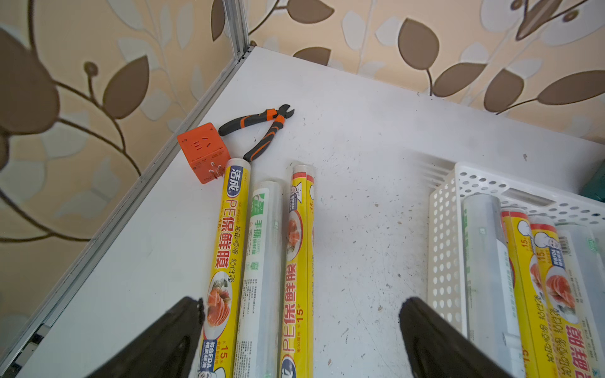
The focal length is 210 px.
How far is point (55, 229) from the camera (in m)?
0.300
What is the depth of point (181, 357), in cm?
8.4
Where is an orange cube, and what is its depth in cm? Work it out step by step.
Pixel: (203, 154)
Edges: (188, 162), (224, 144)
Apparent size = sqrt((224 - 188)^2 + (162 - 144)^2) = 40 px
Physical size: about 5.8 cm
Distance = focal length * physical size / apparent size = 210 * 5.8 / 40 = 30.4 cm
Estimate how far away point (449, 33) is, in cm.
43.5
